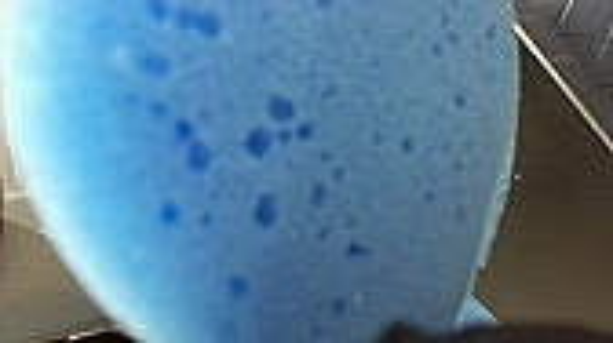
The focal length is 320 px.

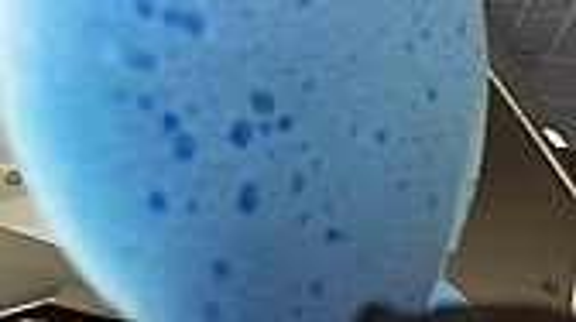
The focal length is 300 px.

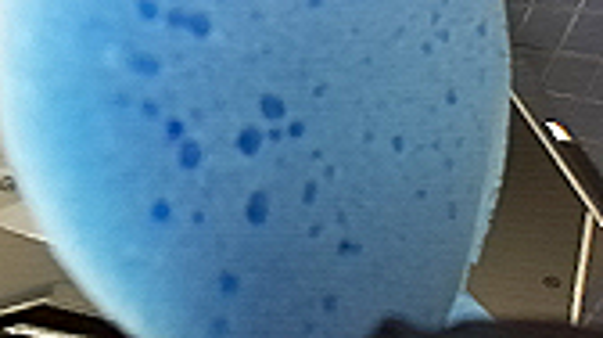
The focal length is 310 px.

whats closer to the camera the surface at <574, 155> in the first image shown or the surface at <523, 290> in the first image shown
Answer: the surface at <574, 155> in the first image shown
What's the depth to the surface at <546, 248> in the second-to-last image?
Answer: roughly 218 millimeters
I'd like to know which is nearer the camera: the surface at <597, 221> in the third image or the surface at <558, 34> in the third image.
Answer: the surface at <597, 221> in the third image
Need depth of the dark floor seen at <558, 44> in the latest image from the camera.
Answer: roughly 411 millimeters
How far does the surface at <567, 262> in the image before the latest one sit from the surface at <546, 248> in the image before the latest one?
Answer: roughly 15 millimeters
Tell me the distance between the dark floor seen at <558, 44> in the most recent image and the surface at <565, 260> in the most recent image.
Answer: roughly 334 millimeters
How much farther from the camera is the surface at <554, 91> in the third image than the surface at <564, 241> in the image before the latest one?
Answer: 219 millimeters
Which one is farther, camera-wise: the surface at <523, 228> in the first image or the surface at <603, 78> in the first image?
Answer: the surface at <603, 78> in the first image
